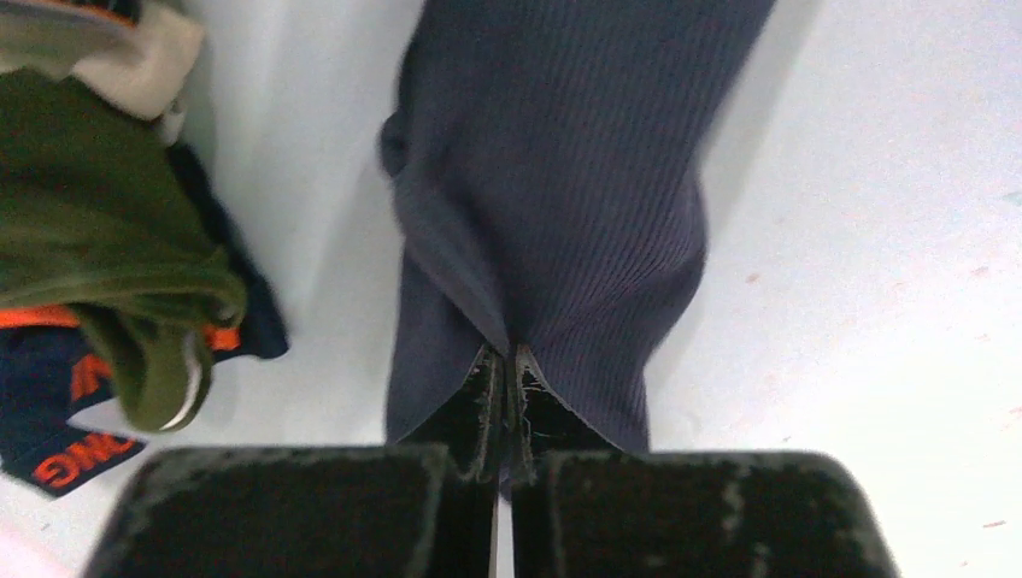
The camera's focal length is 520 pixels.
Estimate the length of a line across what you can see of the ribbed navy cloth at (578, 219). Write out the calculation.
Real size: about 8.7 cm
Opposite edges: (397, 212), (705, 225)
Size in pixels = sqrt((705 - 397)^2 + (225 - 212)^2) = 308 px
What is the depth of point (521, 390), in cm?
10.5
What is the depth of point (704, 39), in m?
0.12
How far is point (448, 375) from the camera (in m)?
0.17
